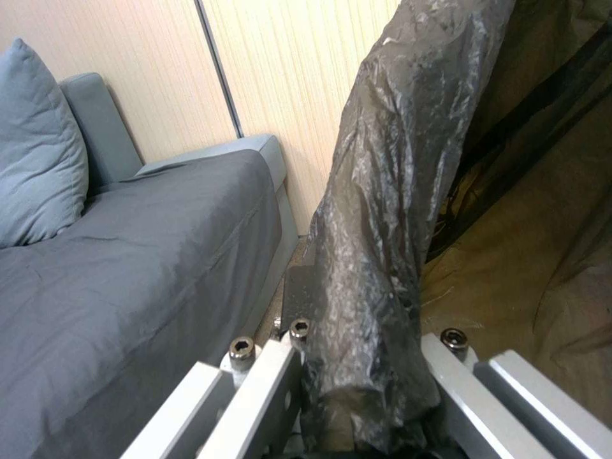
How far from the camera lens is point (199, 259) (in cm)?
54.6

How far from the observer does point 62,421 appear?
347 millimetres

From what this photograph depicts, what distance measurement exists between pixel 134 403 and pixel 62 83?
817 mm

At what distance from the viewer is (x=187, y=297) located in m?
0.512

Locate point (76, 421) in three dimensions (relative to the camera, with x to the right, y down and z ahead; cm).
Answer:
(-26.3, 16.1, 35.7)

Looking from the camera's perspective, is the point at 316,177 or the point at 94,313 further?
the point at 316,177

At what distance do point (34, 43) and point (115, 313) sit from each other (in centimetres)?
93.8

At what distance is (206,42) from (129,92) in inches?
13.25

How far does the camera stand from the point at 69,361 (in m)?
0.382

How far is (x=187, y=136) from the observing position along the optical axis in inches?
38.09

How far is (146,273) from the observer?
0.489 meters

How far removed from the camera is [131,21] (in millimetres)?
803

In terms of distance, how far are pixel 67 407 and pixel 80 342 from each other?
0.225ft

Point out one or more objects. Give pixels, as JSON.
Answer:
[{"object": "folded black bag liner", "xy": [375, 256]}]

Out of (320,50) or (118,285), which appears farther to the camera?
(320,50)

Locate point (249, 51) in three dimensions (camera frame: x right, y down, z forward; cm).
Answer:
(-13.3, -33.3, 75.0)

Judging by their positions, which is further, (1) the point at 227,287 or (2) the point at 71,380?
(1) the point at 227,287

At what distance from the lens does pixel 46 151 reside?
2.722 feet
